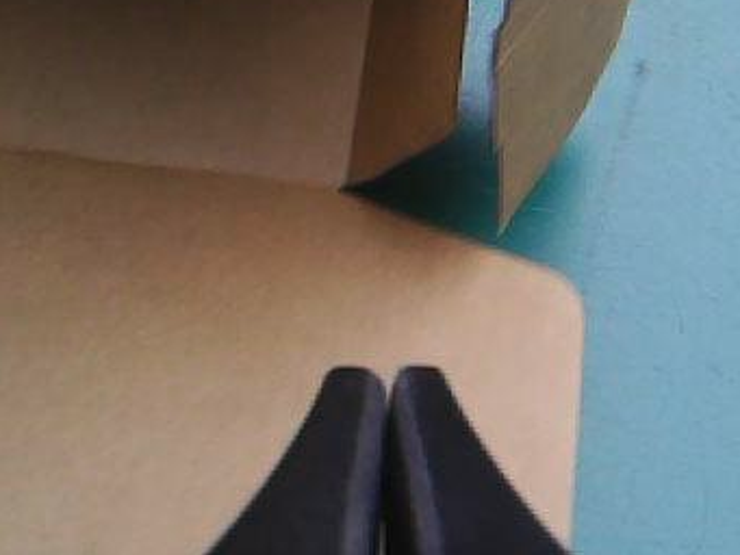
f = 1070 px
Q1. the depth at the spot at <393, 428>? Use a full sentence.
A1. From the look of it, the spot at <393, 428> is 10.5 centimetres from the camera.

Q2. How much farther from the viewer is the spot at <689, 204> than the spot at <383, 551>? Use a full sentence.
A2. The depth of the spot at <689, 204> exceeds that of the spot at <383, 551> by 31.8 centimetres.

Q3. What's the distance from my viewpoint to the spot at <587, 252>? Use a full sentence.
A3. Relative to the camera, the spot at <587, 252> sits at a depth of 41.4 centimetres.

